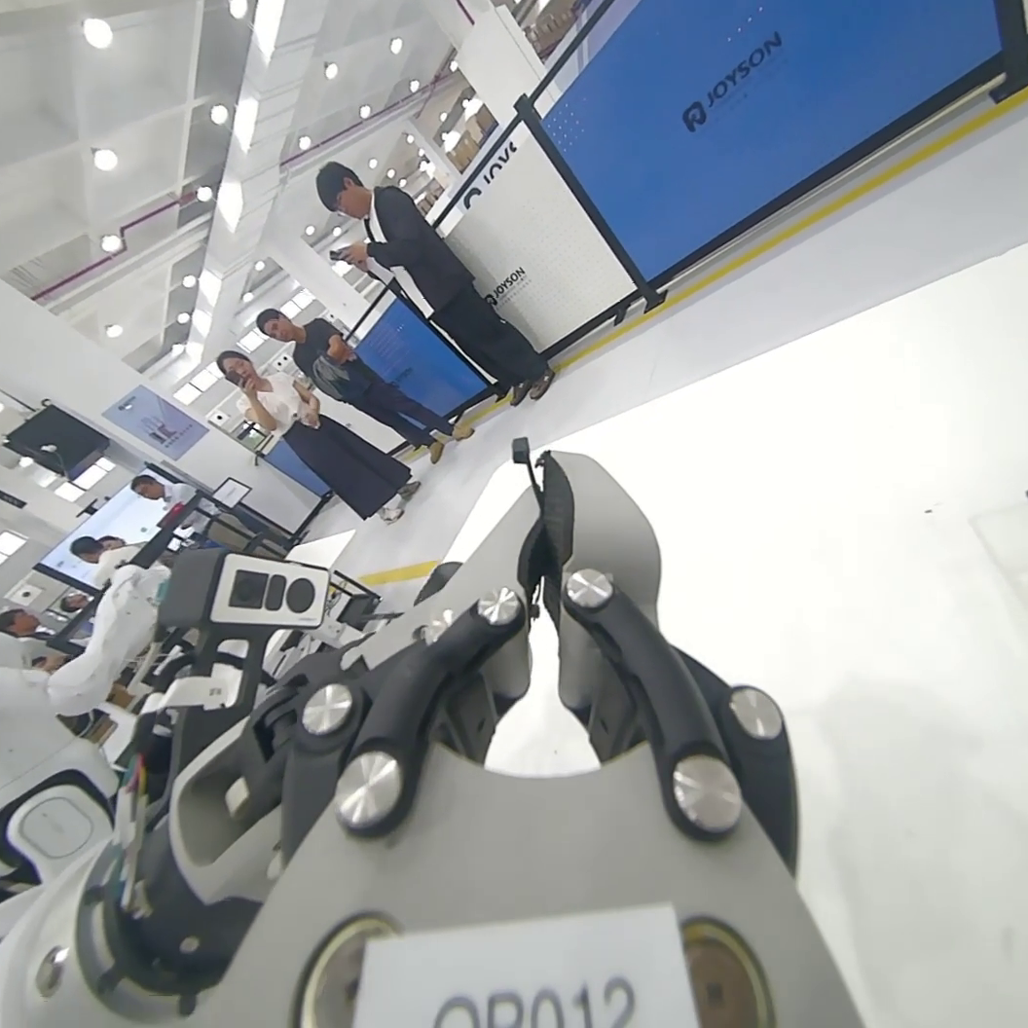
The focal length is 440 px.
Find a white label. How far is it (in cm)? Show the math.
Location: (612, 969)
Opposite edges: (363, 966), (685, 966)
Span in pixels = 685 - 363 = 322 px
True span ≈ 3.4 cm
Depth = focal length × true span / span in pixels = 440 × 3.4 / 322 = 4.6 cm
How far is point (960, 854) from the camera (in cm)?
16.5
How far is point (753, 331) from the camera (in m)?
1.63
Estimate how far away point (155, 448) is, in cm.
392.0
